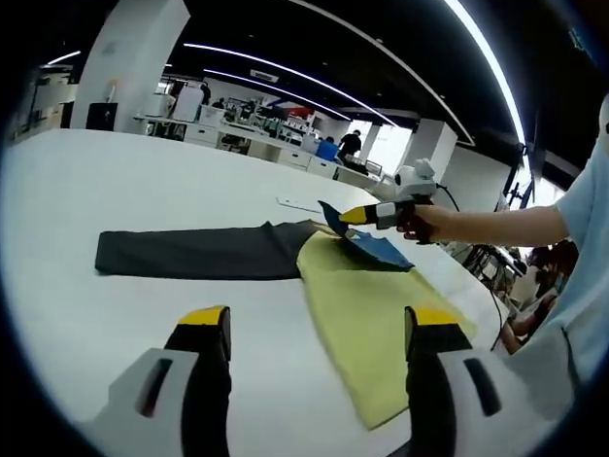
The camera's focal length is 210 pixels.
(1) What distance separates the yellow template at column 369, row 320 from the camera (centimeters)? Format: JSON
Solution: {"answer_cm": 27}
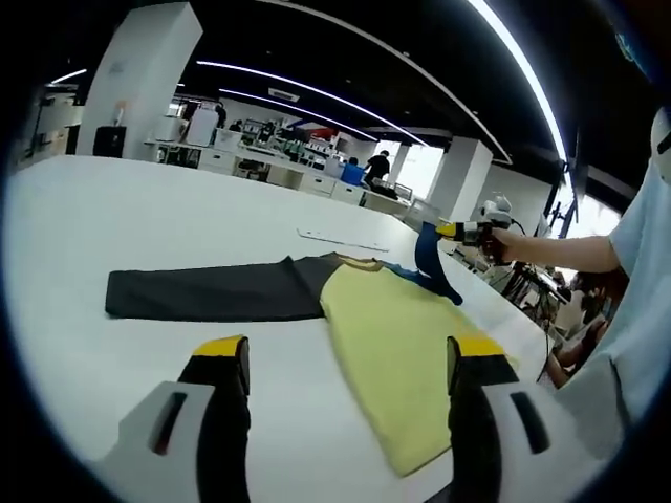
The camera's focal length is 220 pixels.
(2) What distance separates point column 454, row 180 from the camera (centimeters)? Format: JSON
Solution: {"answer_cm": 410}
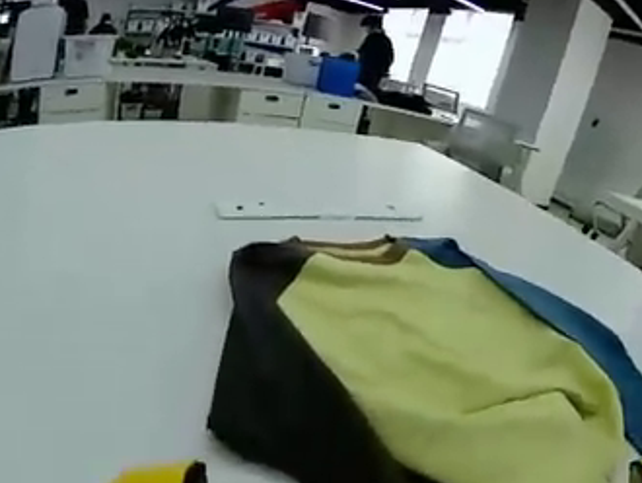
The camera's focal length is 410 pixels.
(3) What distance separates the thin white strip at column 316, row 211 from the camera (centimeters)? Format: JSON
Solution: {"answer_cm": 53}
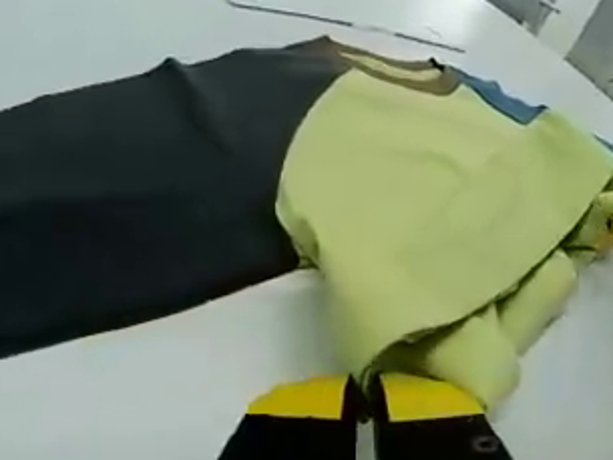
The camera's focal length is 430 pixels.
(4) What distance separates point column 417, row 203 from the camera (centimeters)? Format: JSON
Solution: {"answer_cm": 20}
